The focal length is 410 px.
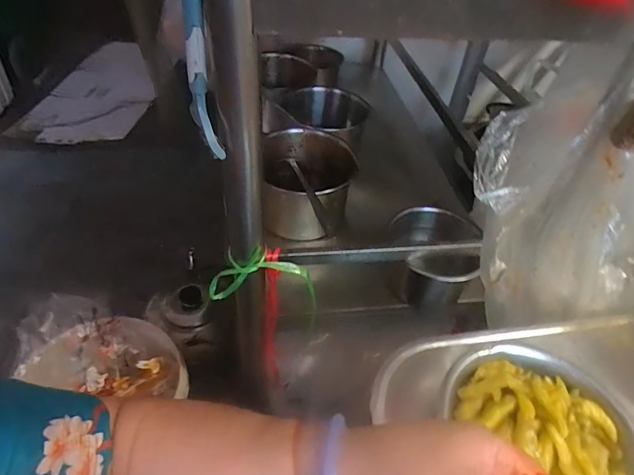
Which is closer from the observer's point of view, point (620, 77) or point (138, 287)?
point (620, 77)

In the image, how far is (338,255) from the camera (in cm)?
47.4

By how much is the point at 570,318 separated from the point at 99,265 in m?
1.319

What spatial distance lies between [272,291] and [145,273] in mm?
987

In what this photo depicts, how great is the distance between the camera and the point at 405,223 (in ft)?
1.915

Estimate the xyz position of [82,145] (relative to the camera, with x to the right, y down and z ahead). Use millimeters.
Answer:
(-859, -336, 1518)

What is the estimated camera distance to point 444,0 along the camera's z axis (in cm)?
28.7

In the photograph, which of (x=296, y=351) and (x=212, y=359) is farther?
(x=212, y=359)

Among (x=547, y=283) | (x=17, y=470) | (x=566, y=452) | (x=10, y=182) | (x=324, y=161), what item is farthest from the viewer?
(x=10, y=182)

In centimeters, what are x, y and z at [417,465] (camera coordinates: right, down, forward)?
(5.6, 12.8, 23.2)

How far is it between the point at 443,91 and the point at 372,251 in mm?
993

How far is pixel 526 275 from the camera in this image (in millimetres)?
452

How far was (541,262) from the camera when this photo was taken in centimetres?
44.3

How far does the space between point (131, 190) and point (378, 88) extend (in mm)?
869

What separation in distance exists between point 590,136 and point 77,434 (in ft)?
1.498

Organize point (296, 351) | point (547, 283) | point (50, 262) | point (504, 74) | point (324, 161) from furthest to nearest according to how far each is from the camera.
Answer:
point (50, 262) → point (504, 74) → point (324, 161) → point (296, 351) → point (547, 283)

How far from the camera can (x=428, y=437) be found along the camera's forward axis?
0.243 m

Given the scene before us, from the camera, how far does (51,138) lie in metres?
1.615

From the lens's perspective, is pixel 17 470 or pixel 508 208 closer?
pixel 17 470

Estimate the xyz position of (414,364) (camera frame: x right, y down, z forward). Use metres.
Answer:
(0.141, 0.183, 0.596)

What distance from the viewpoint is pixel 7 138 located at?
1.631m

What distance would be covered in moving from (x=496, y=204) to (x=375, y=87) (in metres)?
0.935

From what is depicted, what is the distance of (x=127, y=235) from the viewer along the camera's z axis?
1.327 metres
